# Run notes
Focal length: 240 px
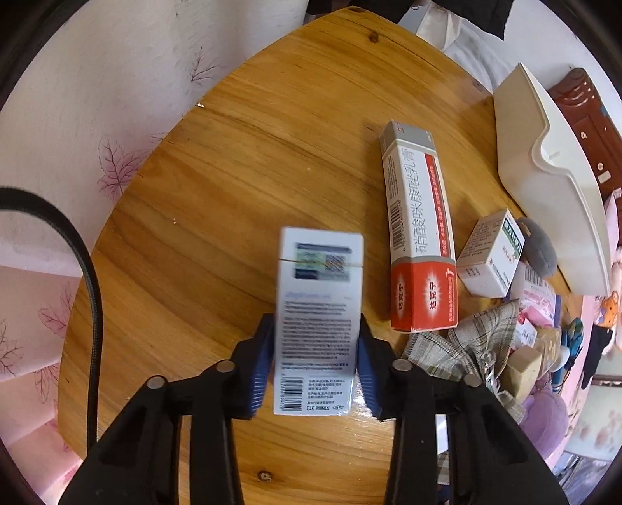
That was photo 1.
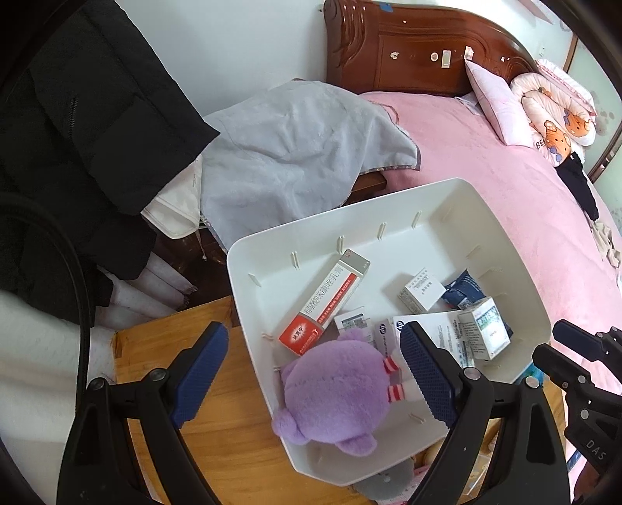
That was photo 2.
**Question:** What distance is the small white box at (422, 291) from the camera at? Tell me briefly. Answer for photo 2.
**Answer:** Close to 243 mm.

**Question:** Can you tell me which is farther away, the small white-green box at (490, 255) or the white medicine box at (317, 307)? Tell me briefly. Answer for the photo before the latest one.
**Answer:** The small white-green box, I'd say.

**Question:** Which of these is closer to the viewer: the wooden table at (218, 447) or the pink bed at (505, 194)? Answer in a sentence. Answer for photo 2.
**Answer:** The wooden table is in front.

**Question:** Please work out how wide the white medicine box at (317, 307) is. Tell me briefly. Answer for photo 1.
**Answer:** Something like 40 mm.

